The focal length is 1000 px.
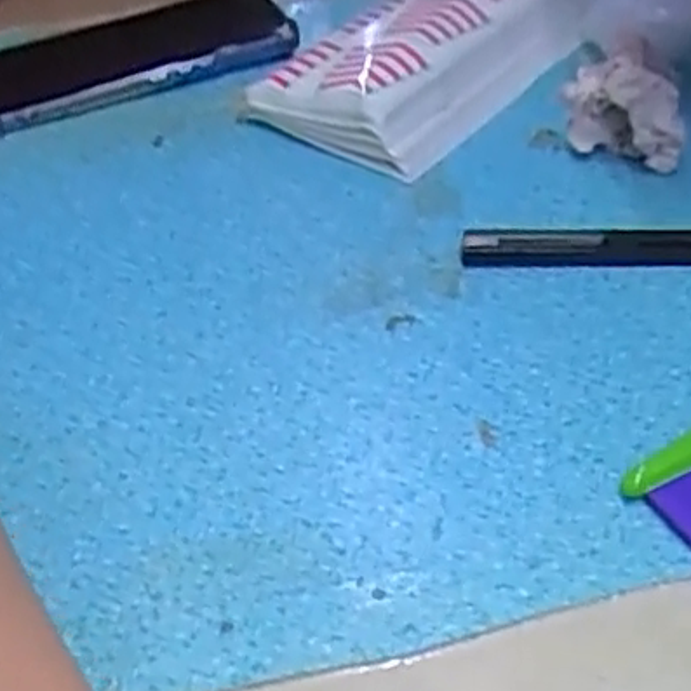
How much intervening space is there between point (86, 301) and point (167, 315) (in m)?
0.035

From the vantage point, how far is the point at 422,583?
11.29 inches

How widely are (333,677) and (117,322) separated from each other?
175 millimetres

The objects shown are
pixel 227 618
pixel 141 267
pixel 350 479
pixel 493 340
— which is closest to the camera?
pixel 227 618

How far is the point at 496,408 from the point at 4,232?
0.230 meters

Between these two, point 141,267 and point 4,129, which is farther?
point 4,129

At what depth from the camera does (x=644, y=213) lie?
1.335 feet

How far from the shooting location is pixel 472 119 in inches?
18.96

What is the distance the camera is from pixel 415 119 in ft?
1.459

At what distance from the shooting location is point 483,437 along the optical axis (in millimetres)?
326

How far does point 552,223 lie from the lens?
40.1 cm

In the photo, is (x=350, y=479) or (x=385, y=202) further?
(x=385, y=202)

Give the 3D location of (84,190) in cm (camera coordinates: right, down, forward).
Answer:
(-11.6, -6.9, 46.1)

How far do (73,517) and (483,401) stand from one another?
0.138m

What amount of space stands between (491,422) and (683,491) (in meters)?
0.066

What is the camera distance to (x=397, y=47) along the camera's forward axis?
0.476 metres

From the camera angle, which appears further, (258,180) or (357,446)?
(258,180)

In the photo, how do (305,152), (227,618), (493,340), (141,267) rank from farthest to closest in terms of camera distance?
(305,152), (141,267), (493,340), (227,618)

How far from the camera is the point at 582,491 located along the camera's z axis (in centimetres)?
30.7

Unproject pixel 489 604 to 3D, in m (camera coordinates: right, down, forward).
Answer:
(0.041, 0.074, 0.280)

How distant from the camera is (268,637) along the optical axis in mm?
278

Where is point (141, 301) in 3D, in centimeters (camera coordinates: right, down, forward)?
(-7.8, -1.7, 39.5)

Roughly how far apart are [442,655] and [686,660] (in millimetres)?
66
